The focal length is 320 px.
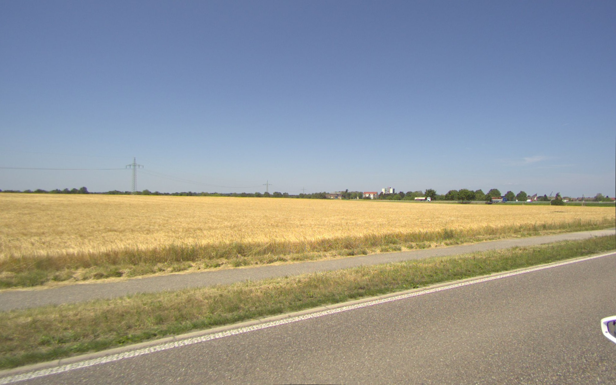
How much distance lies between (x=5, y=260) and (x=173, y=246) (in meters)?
4.01

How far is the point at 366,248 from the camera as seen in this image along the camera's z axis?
12565mm

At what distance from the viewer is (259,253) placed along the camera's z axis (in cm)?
1112

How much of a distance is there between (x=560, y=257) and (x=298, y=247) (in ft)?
26.8

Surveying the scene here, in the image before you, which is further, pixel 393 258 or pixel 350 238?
pixel 350 238

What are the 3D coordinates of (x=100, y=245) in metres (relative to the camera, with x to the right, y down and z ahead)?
(-6.05, 1.40, 9.11)

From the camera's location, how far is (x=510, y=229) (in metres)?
19.2

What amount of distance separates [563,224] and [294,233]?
71.3 ft

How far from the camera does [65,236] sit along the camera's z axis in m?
10.4

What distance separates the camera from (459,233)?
17.4 meters

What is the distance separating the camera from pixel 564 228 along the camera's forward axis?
21.2 m

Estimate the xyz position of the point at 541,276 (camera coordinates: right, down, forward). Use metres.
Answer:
(4.54, 1.54, 6.22)

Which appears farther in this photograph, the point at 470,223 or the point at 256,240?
the point at 470,223

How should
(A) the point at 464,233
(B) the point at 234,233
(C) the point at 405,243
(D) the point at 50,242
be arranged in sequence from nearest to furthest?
(D) the point at 50,242 → (B) the point at 234,233 → (C) the point at 405,243 → (A) the point at 464,233

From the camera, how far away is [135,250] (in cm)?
990

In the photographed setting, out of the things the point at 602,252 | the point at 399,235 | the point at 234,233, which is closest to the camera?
the point at 602,252

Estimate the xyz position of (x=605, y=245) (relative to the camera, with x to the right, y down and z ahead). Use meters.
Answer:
(9.54, 1.58, 10.20)

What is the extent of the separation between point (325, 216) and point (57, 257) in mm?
20457

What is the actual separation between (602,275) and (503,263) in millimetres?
1649

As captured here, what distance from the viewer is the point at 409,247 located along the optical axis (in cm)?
1306

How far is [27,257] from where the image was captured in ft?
27.7

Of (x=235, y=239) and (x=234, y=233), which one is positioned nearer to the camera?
(x=235, y=239)

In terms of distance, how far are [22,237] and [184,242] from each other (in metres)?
4.91
